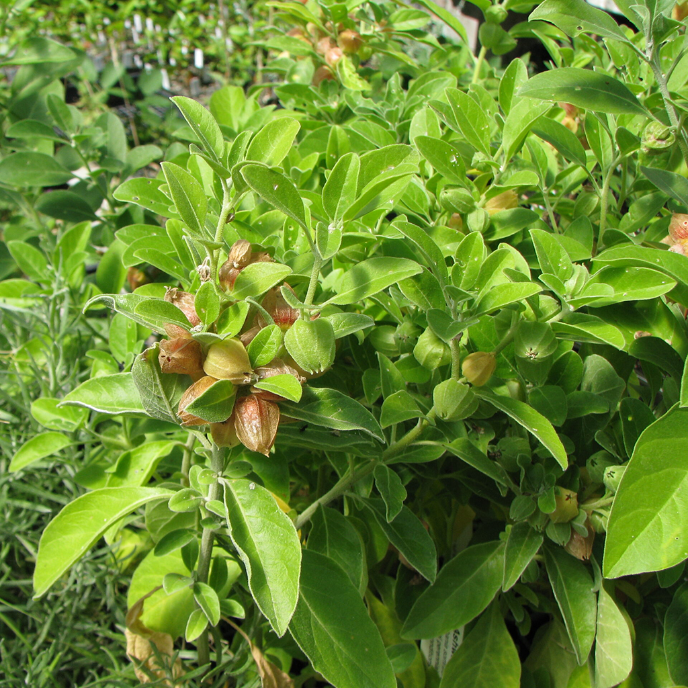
Q1. Width of the orange-brown fruit husk at x=256, y=423 please.
A1. roughly 14 millimetres

Q2. Guess how far the plant stem at x=208, y=548 is from the lens.
A2. Estimated at 332 millimetres.

Q3. Guess the length of the green leaf at x=265, y=549.
A3. Best guess, 50 millimetres.

Q4. Check the length of the cluster of husks at x=230, y=365.
A4. 62 millimetres end to end.

